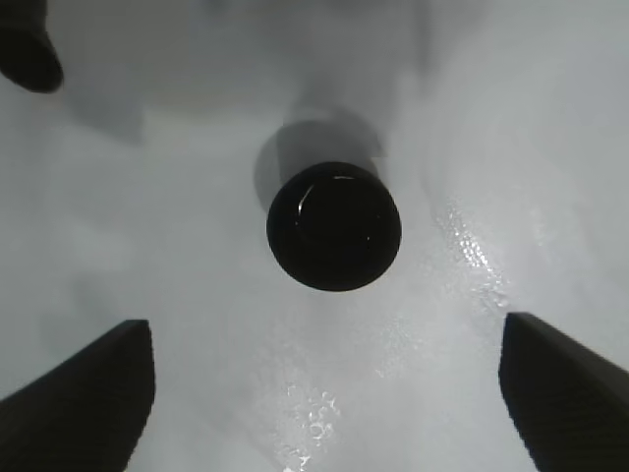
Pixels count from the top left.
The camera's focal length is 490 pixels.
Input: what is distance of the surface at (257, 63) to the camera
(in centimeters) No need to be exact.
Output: roughly 21 cm
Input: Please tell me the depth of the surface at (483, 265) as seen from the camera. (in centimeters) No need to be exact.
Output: roughly 24 cm
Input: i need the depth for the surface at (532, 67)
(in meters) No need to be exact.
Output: roughly 0.21 m
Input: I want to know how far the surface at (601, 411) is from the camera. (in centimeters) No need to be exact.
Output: roughly 8 cm
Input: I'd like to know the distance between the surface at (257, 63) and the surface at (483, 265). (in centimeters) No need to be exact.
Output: roughly 14 cm
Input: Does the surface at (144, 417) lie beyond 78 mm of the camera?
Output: yes
